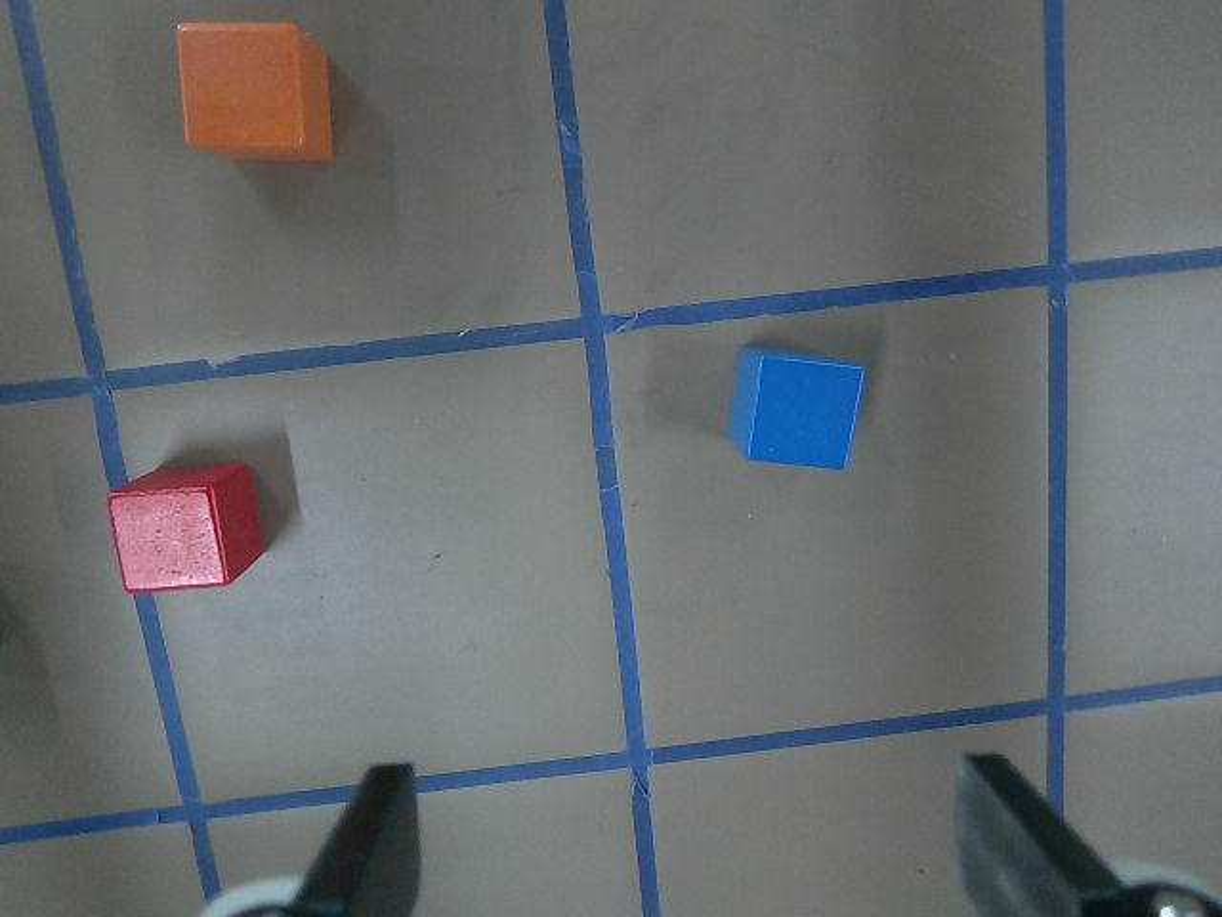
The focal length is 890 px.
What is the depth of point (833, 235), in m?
0.440
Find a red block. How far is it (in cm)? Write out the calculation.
Location: (184, 524)
Endpoints: (177, 468), (194, 587)
Size in the image = √((194 - 177)² + (587 - 468)²) = 120 px
Real size ≈ 5.9 cm
Distance = focal length · real size / size in the image = 890 · 5.9 / 120 = 43.8 cm
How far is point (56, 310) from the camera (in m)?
0.429
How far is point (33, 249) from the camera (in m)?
0.422
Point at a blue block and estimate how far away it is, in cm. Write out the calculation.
Location: (795, 400)
Endpoints: (789, 462), (803, 355)
Size in the image = √((803 - 789)² + (462 - 355)²) = 108 px
Real size ≈ 5.0 cm
Distance = focal length · real size / size in the image = 890 · 5.0 / 108 = 41.2 cm
